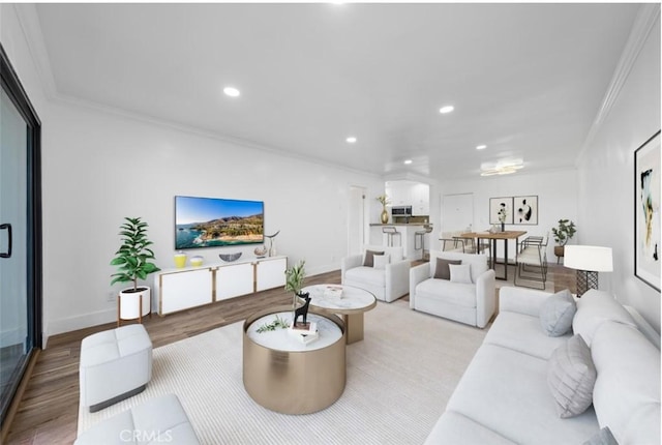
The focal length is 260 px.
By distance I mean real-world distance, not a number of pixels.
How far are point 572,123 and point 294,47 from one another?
13.3 feet

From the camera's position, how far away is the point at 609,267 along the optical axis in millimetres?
2309

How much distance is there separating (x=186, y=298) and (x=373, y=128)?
3585mm

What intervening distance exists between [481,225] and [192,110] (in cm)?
843

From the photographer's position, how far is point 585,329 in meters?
1.62

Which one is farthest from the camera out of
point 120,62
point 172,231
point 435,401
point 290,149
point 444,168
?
point 444,168

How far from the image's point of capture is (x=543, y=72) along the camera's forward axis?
2.39m

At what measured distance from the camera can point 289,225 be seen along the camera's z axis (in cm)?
534

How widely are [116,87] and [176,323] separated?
8.91 ft

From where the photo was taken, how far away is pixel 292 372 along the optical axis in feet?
5.70

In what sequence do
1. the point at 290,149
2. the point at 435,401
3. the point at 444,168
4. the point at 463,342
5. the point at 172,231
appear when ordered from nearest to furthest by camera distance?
1. the point at 435,401
2. the point at 463,342
3. the point at 172,231
4. the point at 290,149
5. the point at 444,168

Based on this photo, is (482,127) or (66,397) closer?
(66,397)

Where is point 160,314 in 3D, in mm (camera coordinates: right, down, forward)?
(-2224, 1196, 3445)

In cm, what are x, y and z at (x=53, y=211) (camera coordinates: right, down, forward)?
(-306, -12, 290)

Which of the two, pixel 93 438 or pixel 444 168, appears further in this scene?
pixel 444 168

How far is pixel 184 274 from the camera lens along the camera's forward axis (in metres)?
3.65

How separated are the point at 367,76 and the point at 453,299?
2709 millimetres

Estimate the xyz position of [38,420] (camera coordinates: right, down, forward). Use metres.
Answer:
(-1.92, 1.30, 1.73)

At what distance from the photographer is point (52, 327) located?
289 cm

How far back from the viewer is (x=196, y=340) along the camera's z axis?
2.82 metres

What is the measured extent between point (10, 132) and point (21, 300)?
1447mm

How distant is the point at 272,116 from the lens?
11.2 ft

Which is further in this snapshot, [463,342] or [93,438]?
[463,342]
